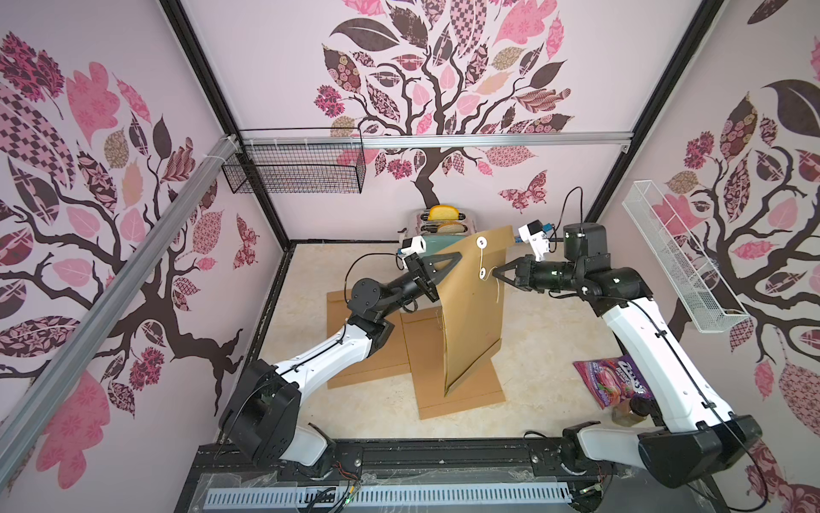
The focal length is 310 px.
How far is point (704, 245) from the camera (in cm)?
73.7
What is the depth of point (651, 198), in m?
0.857
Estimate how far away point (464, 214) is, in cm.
105.8
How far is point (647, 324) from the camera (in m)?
0.453
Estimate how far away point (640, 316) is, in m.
0.458
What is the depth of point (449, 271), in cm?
61.1
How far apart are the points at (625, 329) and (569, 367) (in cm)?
49.4
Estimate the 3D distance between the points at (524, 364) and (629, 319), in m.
0.499
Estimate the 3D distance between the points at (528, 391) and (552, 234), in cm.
46.9
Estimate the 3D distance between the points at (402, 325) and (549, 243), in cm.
53.0
